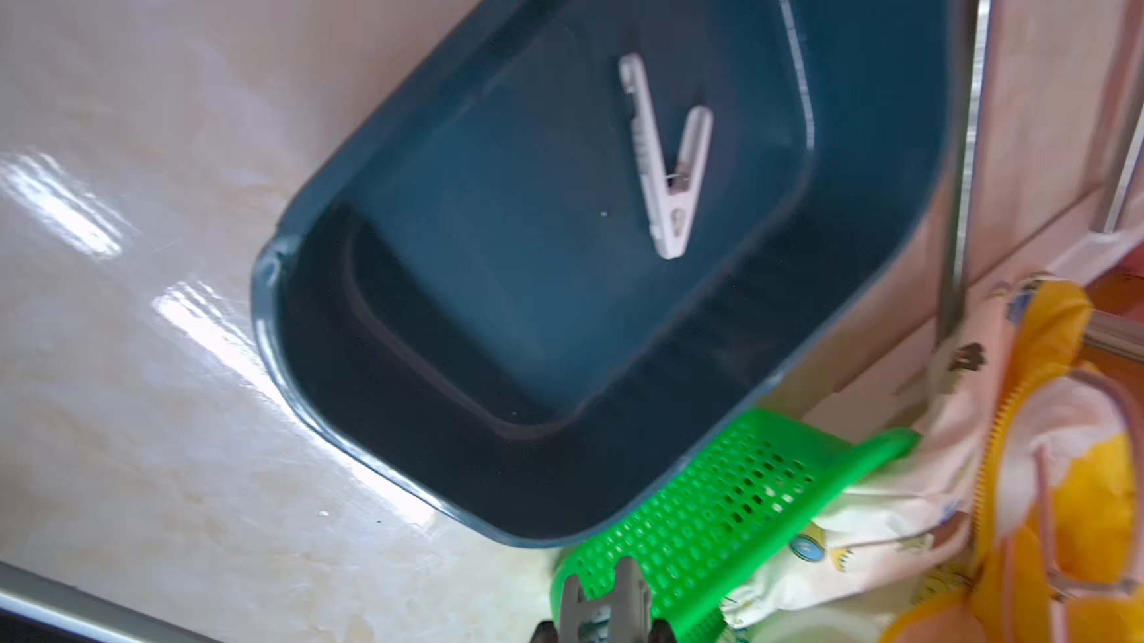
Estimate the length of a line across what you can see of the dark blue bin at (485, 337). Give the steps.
Real span ≈ 16.8 cm
Edge pixels: (446, 39), (787, 366)
Span in pixels = √((787 - 446)² + (366 - 39)²) = 472 px
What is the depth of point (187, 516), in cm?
19.0
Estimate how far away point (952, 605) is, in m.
0.266
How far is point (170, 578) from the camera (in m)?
0.200
